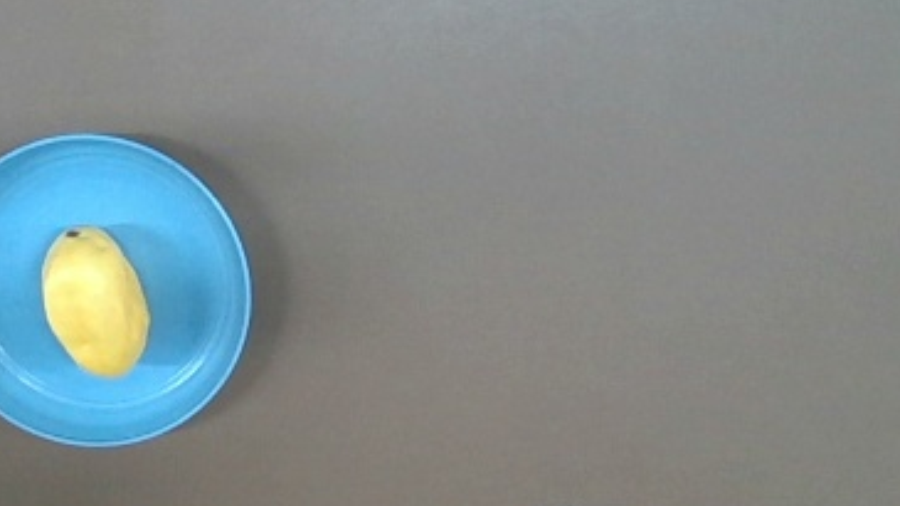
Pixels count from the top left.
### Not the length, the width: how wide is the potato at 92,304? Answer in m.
0.056 m

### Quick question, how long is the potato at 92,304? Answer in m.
0.090 m

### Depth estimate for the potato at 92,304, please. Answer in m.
0.535 m

